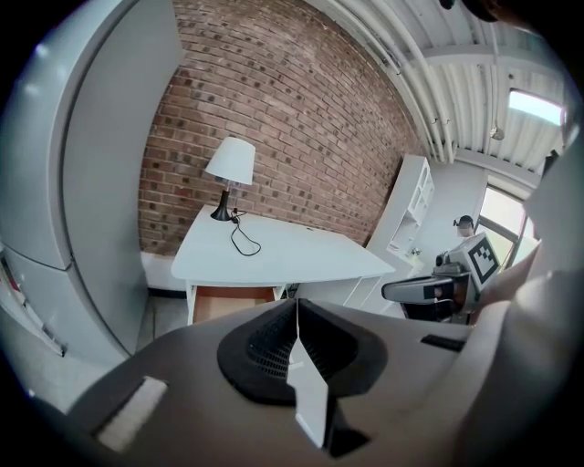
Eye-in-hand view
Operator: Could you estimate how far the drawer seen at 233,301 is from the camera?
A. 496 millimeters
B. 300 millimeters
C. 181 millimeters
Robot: A
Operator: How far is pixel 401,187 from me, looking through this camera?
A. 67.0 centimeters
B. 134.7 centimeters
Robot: B
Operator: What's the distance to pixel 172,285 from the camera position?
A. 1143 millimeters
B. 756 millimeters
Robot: B
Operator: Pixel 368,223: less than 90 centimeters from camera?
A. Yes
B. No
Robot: B
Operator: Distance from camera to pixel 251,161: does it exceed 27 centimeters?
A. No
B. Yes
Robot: B
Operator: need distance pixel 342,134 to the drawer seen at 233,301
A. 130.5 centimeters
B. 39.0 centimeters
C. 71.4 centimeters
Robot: A
